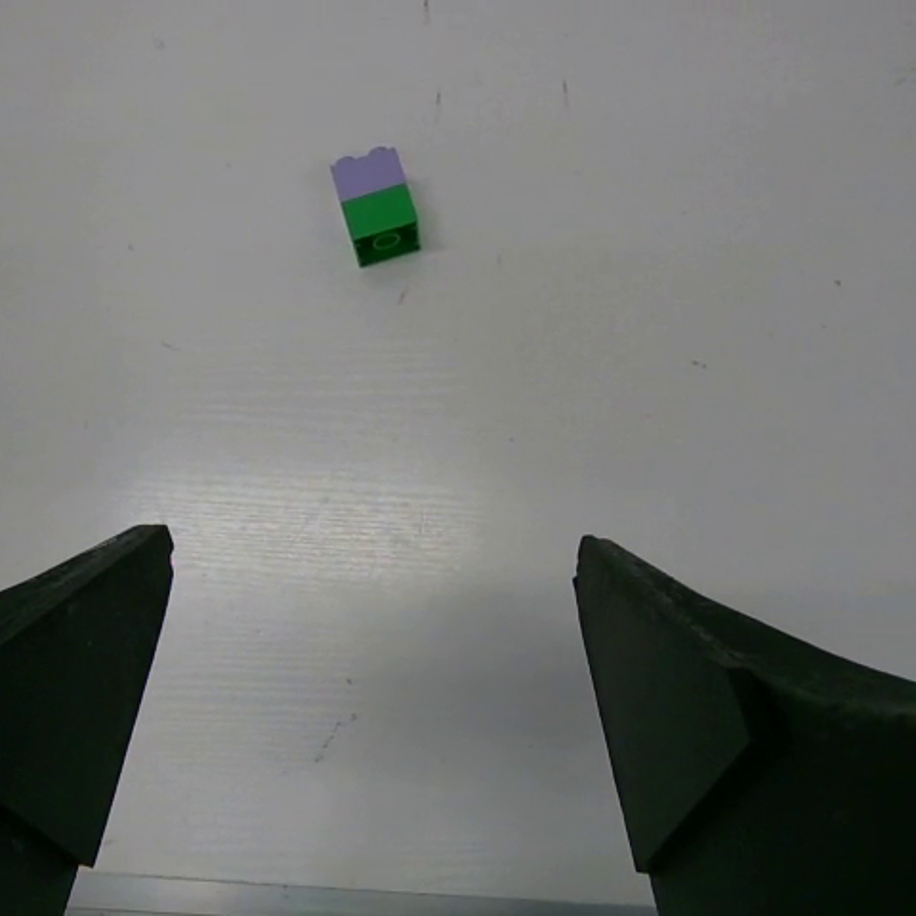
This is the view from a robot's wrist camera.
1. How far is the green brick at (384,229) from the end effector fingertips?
22.5 centimetres
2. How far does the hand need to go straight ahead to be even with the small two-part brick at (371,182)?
23.5 centimetres
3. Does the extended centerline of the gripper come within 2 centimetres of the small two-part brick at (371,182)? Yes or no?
no
